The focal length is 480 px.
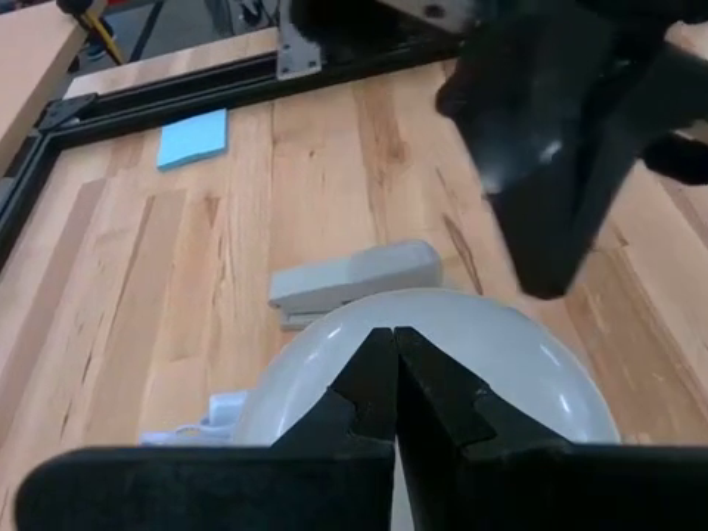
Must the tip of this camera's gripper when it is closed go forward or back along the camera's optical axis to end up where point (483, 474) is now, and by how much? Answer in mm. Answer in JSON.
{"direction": "back", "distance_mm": 54}

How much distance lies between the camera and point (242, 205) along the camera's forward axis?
41.9cm

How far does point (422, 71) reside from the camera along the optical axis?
0.494m

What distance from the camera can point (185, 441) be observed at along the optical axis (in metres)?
0.293

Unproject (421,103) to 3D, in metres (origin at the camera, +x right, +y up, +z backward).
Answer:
(0.065, 0.155, -0.461)

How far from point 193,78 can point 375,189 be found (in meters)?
0.275

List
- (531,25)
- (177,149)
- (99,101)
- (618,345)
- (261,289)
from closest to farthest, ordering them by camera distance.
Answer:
(531,25) < (618,345) < (261,289) < (177,149) < (99,101)

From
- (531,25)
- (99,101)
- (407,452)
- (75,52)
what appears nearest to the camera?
(407,452)

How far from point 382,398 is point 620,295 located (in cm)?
28.2

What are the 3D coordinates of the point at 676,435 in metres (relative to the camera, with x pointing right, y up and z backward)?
(0.168, -0.089, -0.245)

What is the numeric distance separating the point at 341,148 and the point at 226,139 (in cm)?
12.2

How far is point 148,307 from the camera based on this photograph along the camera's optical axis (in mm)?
369

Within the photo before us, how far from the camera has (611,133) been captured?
5.98 inches

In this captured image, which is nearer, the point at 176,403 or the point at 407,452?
the point at 407,452

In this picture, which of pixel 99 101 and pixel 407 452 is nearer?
pixel 407 452

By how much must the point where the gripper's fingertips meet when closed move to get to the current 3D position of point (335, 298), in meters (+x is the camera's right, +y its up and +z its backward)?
(-0.022, -0.001, -0.198)

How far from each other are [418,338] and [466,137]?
9.7cm

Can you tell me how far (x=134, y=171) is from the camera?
0.479 meters

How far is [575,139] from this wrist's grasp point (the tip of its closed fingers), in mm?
95

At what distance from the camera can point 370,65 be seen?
49.9 centimetres

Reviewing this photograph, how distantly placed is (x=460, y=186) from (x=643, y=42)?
230 mm

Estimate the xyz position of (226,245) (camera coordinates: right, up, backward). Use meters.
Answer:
(-0.105, 0.016, -0.393)

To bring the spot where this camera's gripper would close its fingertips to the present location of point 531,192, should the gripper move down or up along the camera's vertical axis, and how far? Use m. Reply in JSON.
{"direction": "up", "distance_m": 0.043}

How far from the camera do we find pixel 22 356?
1.195 feet

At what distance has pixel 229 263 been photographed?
14.99 inches

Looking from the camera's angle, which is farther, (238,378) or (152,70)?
(152,70)

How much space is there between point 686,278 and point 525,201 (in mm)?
218
